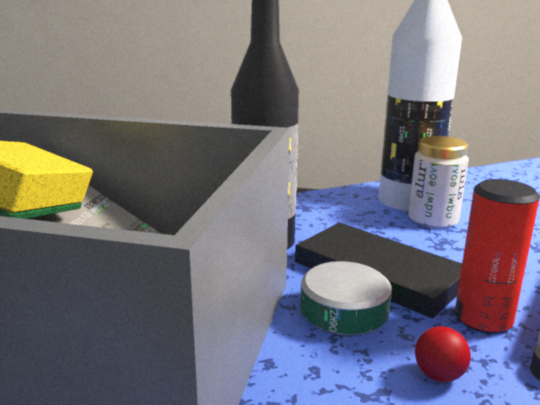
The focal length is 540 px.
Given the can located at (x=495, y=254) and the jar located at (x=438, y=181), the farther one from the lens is the jar.
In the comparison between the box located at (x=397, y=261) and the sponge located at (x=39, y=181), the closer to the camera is the sponge.
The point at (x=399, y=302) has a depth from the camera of 53.9 cm.
